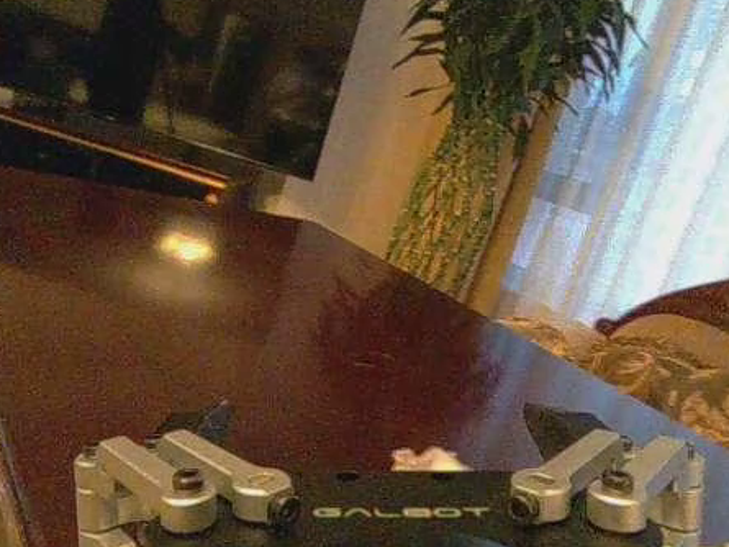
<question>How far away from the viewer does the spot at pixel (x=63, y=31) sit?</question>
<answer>88.1 inches</answer>
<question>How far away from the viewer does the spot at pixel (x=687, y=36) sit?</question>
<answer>90.9 inches</answer>
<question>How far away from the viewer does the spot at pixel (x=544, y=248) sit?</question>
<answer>105.1 inches</answer>
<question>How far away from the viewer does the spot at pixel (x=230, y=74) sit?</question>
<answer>90.9 inches</answer>
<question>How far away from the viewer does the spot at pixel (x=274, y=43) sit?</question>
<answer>90.0 inches</answer>
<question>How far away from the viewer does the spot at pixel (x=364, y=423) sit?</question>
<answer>12.9 inches</answer>
